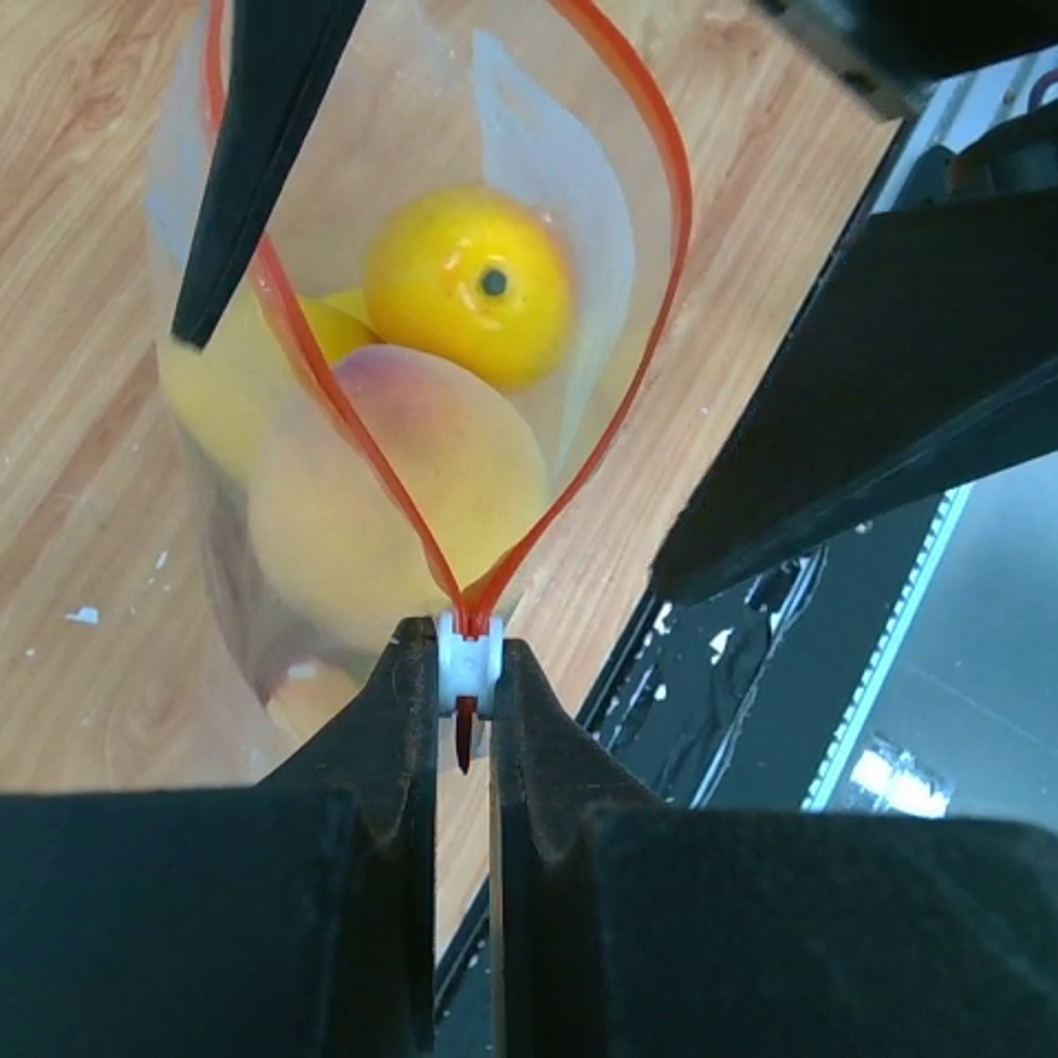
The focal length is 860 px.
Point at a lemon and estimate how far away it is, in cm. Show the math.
Position in the image: (466, 287)
Edge pixels: (377, 239), (572, 321)
Span in the image = √((572 - 377)² + (321 - 239)²) = 212 px
True span ≈ 6.3 cm
Depth = focal length × true span / span in the image = 860 × 6.3 / 212 = 25.6 cm
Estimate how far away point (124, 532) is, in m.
0.402
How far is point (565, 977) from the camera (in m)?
0.039
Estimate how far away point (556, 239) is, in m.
0.251
